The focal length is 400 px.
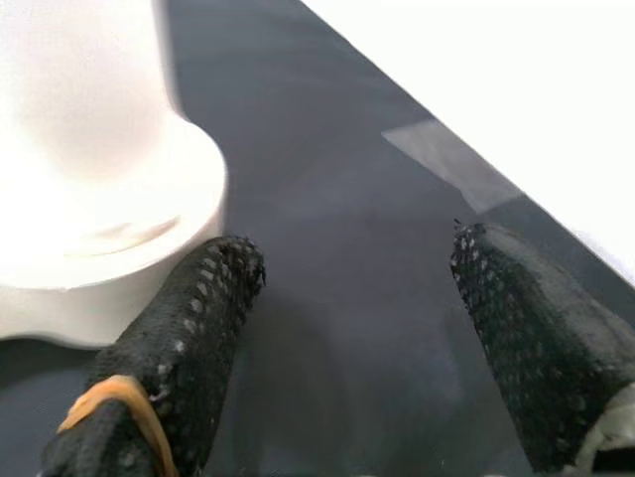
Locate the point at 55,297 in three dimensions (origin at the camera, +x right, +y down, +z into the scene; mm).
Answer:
(-48, 12, 74)

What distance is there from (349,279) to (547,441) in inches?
3.42

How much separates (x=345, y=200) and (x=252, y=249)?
8.8 centimetres

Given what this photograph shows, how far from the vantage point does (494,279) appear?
7.8 cm

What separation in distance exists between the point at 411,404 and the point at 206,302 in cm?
7.9

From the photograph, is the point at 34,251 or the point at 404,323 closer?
the point at 34,251

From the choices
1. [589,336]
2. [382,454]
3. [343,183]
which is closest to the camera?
[589,336]

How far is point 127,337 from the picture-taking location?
0.199ft

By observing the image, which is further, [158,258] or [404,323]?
[404,323]

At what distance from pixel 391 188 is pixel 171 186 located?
12.6 cm

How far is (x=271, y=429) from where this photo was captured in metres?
0.10

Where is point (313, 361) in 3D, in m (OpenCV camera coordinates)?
(-0.001, 0.038, 0.121)

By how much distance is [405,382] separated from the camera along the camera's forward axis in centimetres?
12.3

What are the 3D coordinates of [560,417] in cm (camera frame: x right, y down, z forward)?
(3.7, 2.8, 6.0)

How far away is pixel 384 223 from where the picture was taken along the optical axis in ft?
0.56

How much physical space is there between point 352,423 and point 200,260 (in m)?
0.07

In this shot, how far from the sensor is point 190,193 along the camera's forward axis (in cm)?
8.3

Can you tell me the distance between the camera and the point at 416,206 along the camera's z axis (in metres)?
0.18

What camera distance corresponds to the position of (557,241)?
0.19 m

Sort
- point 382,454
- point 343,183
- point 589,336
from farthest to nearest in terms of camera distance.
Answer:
point 343,183, point 382,454, point 589,336

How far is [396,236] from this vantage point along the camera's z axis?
0.547 ft

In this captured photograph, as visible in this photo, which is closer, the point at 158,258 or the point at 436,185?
the point at 158,258
